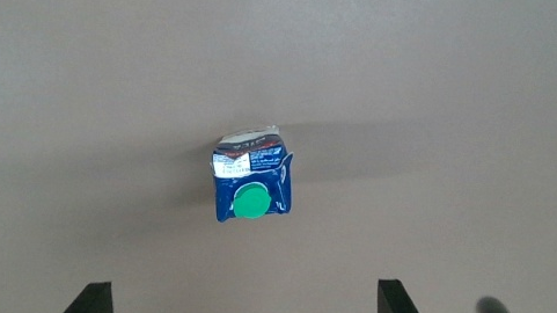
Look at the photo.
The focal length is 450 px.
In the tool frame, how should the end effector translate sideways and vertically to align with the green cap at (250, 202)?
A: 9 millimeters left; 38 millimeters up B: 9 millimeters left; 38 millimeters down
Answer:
B
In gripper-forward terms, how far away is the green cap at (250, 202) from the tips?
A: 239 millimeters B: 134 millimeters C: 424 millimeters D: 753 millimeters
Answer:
A
